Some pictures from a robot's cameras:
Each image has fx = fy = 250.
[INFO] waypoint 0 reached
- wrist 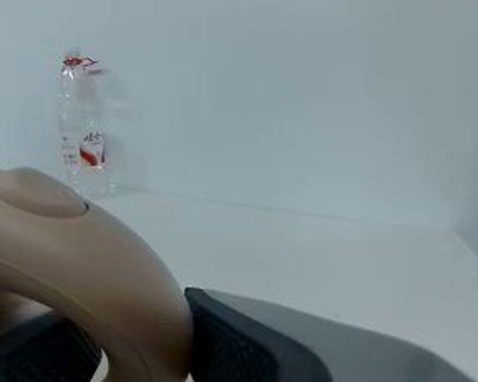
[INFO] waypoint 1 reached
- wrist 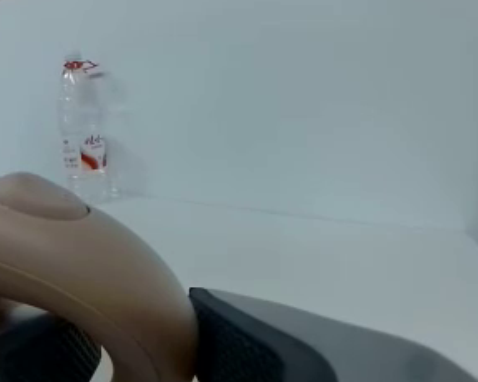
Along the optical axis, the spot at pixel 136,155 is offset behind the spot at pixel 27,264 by 0.421 meters.
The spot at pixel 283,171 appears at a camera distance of 0.440 meters.
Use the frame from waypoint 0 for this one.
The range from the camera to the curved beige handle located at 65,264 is 0.059 meters.
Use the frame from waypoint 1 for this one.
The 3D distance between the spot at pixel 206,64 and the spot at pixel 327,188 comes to 0.289 meters.
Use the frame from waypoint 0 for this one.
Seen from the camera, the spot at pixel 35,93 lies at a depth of 0.456 meters.
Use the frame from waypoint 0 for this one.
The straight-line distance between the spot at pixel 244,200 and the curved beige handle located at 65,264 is 0.427 meters.
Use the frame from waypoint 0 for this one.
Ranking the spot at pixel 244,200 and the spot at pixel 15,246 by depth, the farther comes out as the spot at pixel 244,200.
